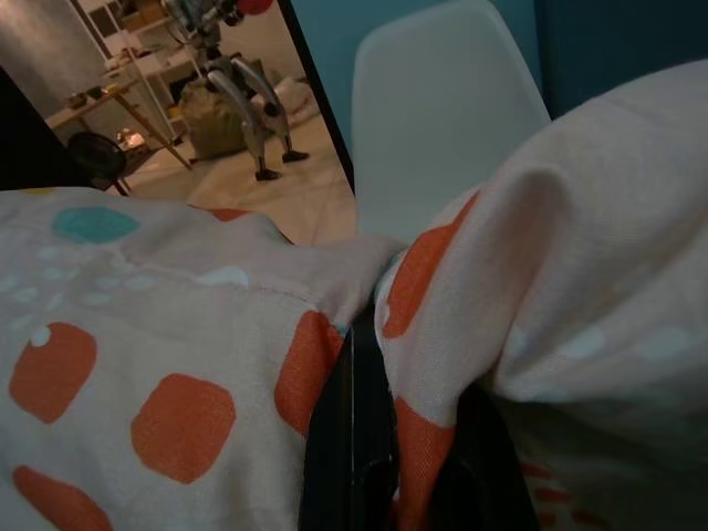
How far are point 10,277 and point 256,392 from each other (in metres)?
0.098

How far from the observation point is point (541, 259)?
0.062 meters

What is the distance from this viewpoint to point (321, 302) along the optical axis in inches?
3.92

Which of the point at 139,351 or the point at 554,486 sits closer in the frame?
the point at 554,486

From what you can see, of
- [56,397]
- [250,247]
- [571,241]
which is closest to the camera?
[571,241]

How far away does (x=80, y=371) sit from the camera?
0.349 ft

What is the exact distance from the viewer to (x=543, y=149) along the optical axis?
0.061 metres

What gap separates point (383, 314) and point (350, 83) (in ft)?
2.679

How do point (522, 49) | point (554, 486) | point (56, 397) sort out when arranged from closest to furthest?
point (554, 486)
point (56, 397)
point (522, 49)

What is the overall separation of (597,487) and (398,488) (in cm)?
4.1

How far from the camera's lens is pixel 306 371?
91 millimetres

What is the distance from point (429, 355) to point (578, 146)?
0.035 meters

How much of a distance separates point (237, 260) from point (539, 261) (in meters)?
0.084

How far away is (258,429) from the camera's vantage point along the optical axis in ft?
0.283

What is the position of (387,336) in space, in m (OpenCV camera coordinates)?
(0.006, 0.013, 0.074)

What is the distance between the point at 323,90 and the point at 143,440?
2.715 ft

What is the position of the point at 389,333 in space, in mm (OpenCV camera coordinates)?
(6, 12, 74)

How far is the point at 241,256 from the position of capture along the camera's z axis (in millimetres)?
125

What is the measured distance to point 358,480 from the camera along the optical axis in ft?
0.200

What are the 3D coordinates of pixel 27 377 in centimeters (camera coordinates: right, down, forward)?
(-8.2, 2.9, 11.2)

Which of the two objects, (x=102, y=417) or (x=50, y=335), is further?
(x=50, y=335)

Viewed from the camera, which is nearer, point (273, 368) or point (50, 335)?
point (273, 368)

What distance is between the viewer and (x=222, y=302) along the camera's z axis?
4.39 inches
